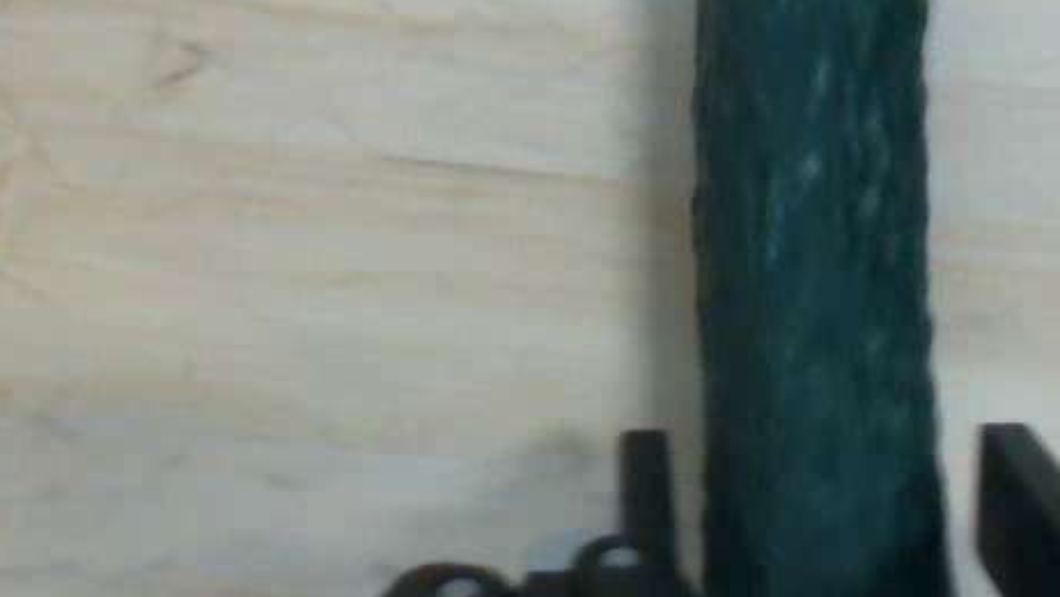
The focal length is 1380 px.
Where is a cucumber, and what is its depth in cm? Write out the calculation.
Pixel: (815, 210)
Edges: (696, 261), (925, 249)
Size in the image = sqrt((925 - 696)^2 + (261 - 249)^2) = 229 px
True size: about 3.3 cm
Distance = focal length * true size / size in the image = 1380 * 3.3 / 229 = 19.9 cm
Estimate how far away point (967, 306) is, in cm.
23.1
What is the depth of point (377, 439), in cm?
22.0
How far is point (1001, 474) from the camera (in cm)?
17.9
